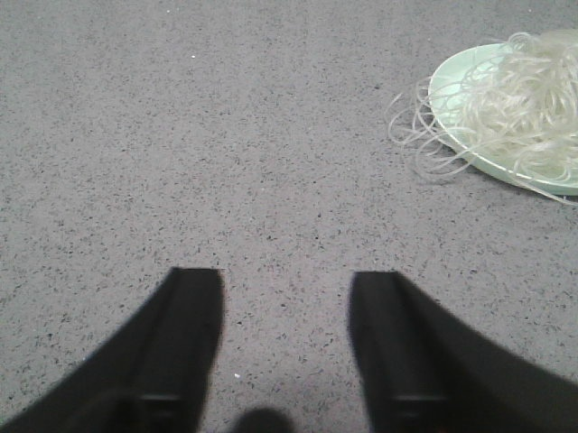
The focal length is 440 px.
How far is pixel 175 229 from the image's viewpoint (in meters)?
0.316

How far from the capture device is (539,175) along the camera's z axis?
1.038 ft

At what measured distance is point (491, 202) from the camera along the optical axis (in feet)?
1.071

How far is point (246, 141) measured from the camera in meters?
0.375

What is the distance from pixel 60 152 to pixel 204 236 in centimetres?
15.8

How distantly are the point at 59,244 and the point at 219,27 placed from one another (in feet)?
0.992

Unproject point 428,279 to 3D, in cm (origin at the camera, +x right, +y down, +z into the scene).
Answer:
(8.9, 5.3, 28.6)

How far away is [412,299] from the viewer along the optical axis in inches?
3.85

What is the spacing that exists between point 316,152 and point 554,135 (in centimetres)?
17.0

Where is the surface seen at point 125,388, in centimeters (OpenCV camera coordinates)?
(-2.7, 3.1, 7.3)

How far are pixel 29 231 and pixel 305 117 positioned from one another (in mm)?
233

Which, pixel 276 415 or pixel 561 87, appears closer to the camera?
pixel 276 415

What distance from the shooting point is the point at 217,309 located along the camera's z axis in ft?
0.338

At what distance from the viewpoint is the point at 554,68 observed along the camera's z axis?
0.302 metres

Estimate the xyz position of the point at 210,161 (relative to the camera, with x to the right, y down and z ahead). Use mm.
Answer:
(-64, -29, 360)

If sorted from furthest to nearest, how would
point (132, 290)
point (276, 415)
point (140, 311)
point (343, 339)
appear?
point (132, 290)
point (343, 339)
point (276, 415)
point (140, 311)

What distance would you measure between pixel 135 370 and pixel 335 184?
0.899 ft

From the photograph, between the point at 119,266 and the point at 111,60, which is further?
the point at 111,60

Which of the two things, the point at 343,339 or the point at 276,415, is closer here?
the point at 276,415

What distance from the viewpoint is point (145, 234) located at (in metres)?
0.313

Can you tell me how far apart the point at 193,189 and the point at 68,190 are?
0.096 metres

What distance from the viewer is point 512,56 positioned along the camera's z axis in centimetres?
30.9

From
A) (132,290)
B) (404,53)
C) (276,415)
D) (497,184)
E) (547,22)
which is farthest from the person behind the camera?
(547,22)
